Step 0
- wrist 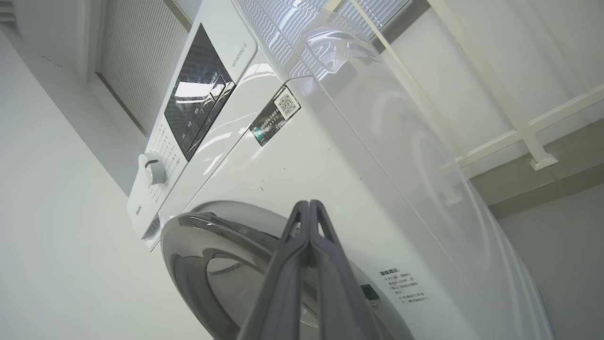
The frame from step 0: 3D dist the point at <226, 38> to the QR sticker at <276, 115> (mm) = 98
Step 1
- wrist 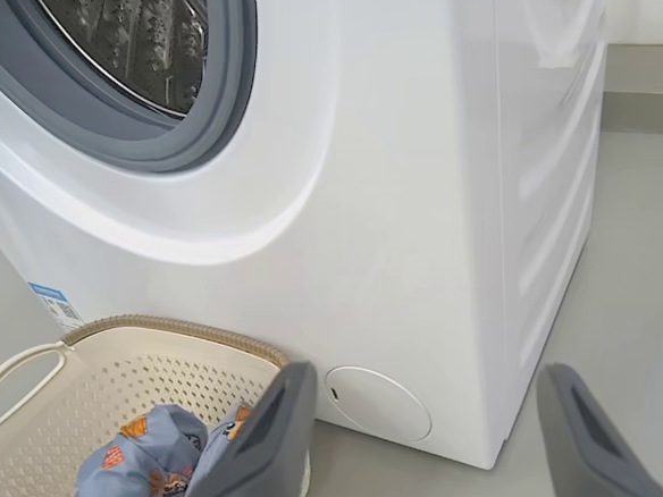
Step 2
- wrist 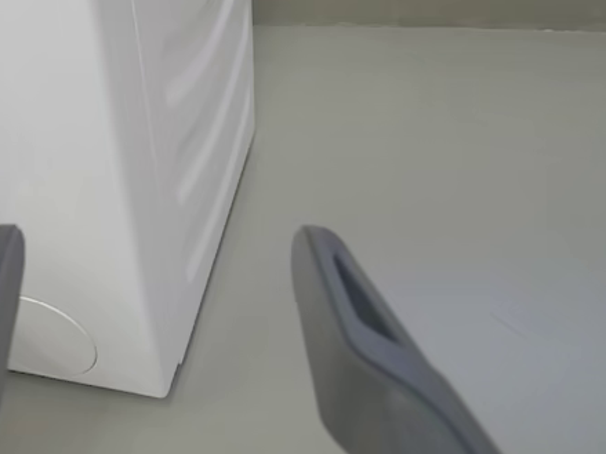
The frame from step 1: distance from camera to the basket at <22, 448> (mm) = 547
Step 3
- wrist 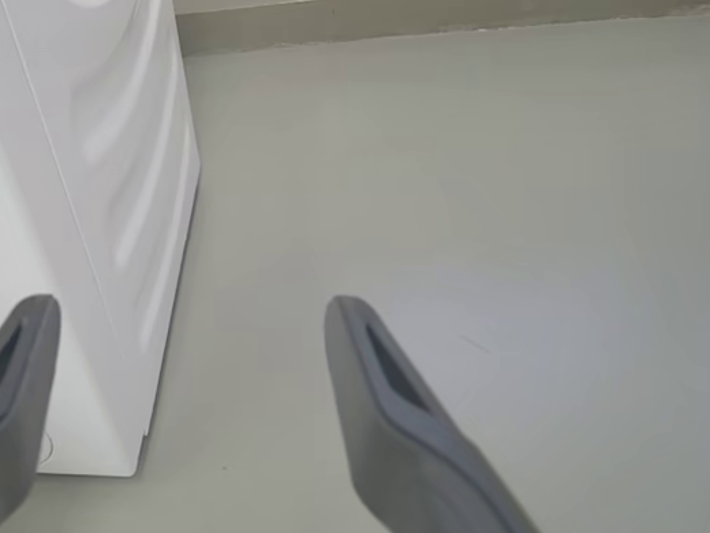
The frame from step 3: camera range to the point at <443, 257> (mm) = 708
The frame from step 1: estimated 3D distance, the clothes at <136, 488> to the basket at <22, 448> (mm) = 141
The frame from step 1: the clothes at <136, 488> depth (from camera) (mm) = 480
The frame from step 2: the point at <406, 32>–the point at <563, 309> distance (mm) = 572
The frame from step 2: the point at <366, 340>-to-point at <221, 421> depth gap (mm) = 495
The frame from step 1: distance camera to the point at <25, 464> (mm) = 546
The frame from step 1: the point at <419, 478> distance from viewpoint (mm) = 508
